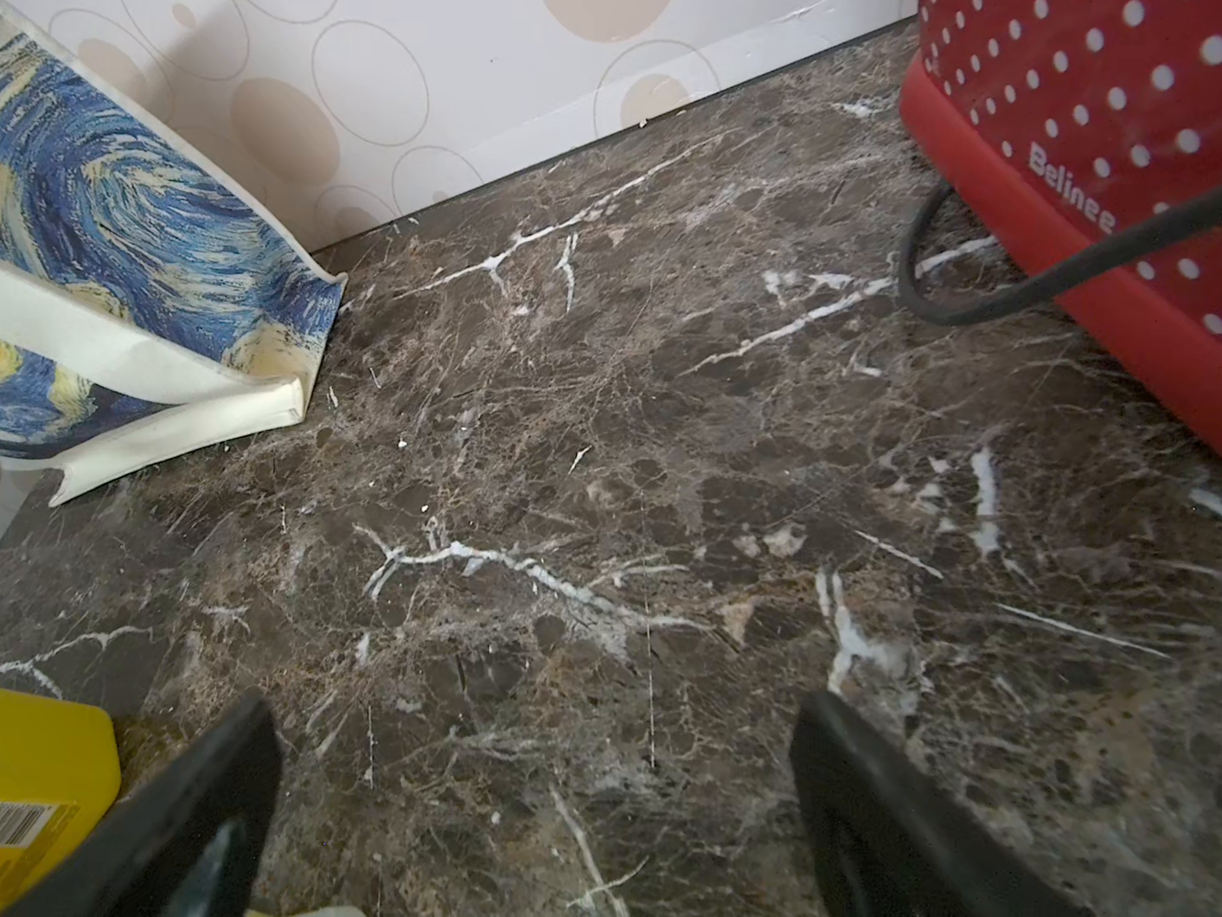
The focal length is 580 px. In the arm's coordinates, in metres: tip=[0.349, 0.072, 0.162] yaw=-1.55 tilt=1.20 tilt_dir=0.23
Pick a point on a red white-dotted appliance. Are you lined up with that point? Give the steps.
Red white-dotted appliance: pixel (1145, 17)
Where the gripper would land, going straight down: (746, 823)
Gap right in the picture ≈ 0.161 m
Gap up in the picture ≈ 0.146 m
Picture right, in the arm's axes = (cos(yaw), sin(yaw)) = (cos(-1.55), sin(-1.55)) = (0.021, -1.000)
Picture up, in the arm's axes = (-sin(yaw), cos(yaw)) = (1.000, 0.021)
Move = gap right · picture right + gap up · picture up = 0.161 · (0.021, -1.000) + 0.146 · (1.000, 0.021) = (0.149, -0.158) m
Target = tip + move = (0.349, 0.072) + (0.149, -0.158) = (0.498, -0.086) m
Distance to move = √(0.149² + (-0.158)²) = 0.217 m
Lined up (within 0.02 m)? 0.217 ≥ 0.02, so no
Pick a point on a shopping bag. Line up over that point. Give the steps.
Shopping bag: pixel (3, 287)
Where the gripper would land, going straight down: (746, 823)
Gap right in the picture ≈ -0.311 m
Gap up in the picture ≈ 0.223 m
Picture right, in the arm's axes = (cos(yaw), sin(yaw)) = (cos(-1.55), sin(-1.55)) = (0.021, -1.000)
Picture up, in the arm's axes = (-sin(yaw), cos(yaw)) = (1.000, 0.021)
Move = gap right · picture right + gap up · picture up = -0.311 · (0.021, -1.000) + 0.223 · (1.000, 0.021) = (0.216, 0.316) m
Target = tip + move = (0.349, 0.072) + (0.216, 0.316) = (0.565, 0.388) m
Distance to move = √(0.216² + 0.316²) = 0.383 m
Lined up before the move (within 0.02 m)? 0.383 ≥ 0.02, so no
